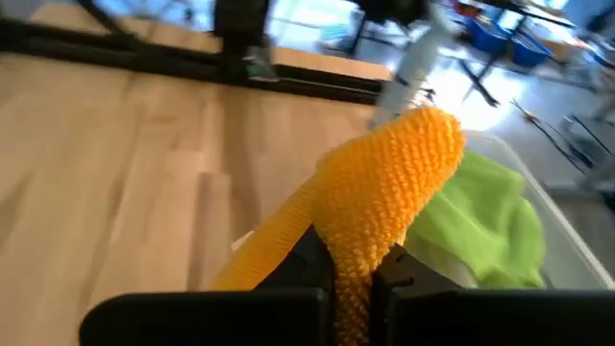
- farther one between pixel [558, 219] and the cloth at [385, 192]: pixel [558, 219]
- range delta pixel [309, 17] minus pixel [256, 106]: 2.441 m
- farther one between pixel [324, 176] and pixel [292, 18]: pixel [292, 18]
- depth at pixel [551, 205]: 0.384 m
- pixel [558, 219] ↔ the cloth at [385, 192] distance: 0.406 m
- distance pixel [292, 18] to pixel [324, 176]: 3.189 m
